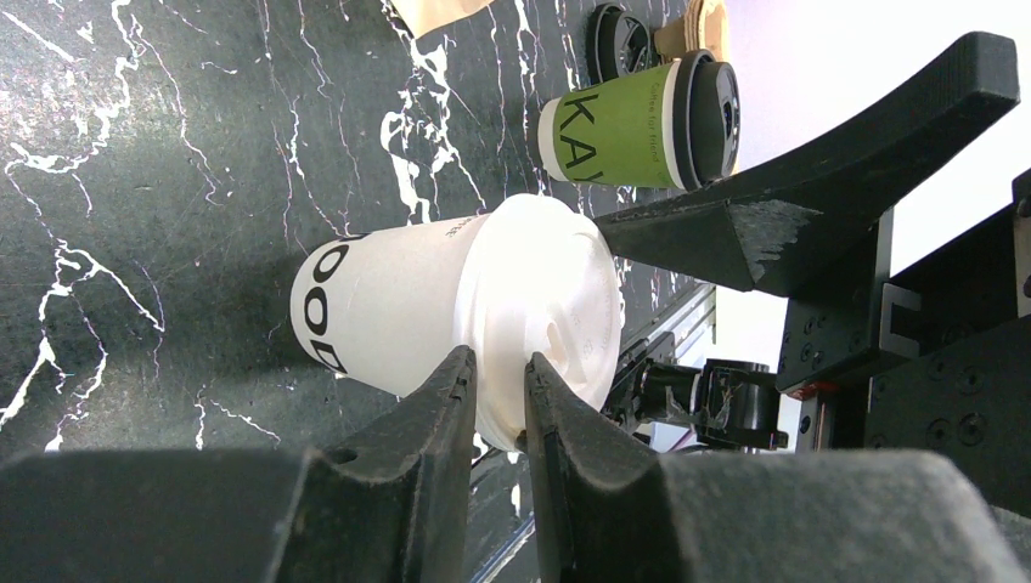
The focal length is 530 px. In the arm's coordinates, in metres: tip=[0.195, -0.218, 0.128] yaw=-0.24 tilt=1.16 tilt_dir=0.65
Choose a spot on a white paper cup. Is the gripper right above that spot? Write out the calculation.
White paper cup: at (495, 282)
Going straight down, the gripper lands at: (410, 346)
Gap right in the picture ≈ 0.006 m
Gap up in the picture ≈ 0.021 m
Picture right, in the arm's axes = (cos(yaw), sin(yaw)) = (cos(-0.24), sin(-0.24)) = (0.971, -0.238)
Picture up, in the arm's axes = (-sin(yaw), cos(yaw)) = (0.238, 0.971)
Move = gap right · picture right + gap up · picture up = 0.006 · (0.971, -0.238) + 0.021 · (0.238, 0.971) = (0.011, 0.019) m
Target = tip + move = (0.195, -0.218) + (0.011, 0.019) = (0.206, -0.199) m
Length of the move = √(0.011² + 0.019²) = 0.022 m
Lined up (within 0.02 m)? 0.022 ≥ 0.02, so no
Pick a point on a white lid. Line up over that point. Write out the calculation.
White lid: at (539, 286)
Going straight down, the gripper lands at: (410, 346)
Gap right in the picture ≈ 0.020 m
Gap up in the picture ≈ 0.019 m
Picture right, in the arm's axes = (cos(yaw), sin(yaw)) = (cos(-0.24), sin(-0.24)) = (0.971, -0.238)
Picture up, in the arm's axes = (-sin(yaw), cos(yaw)) = (0.238, 0.971)
Move = gap right · picture right + gap up · picture up = 0.020 · (0.971, -0.238) + 0.019 · (0.238, 0.971) = (0.024, 0.014) m
Target = tip + move = (0.195, -0.218) + (0.024, 0.014) = (0.219, -0.204) m
Length of the move = √(0.024² + 0.014²) = 0.028 m
Lined up already (within 0.02 m)? 0.028 ≥ 0.02, so no
